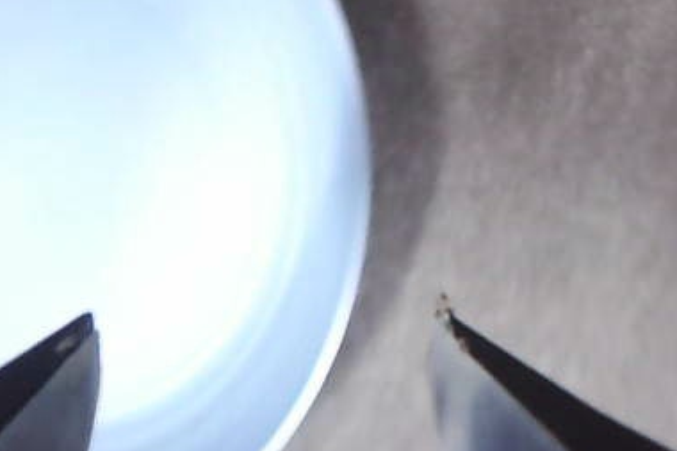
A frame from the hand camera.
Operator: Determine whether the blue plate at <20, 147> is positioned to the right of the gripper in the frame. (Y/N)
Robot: N.
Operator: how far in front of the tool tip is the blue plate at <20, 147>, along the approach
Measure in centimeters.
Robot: 11.0
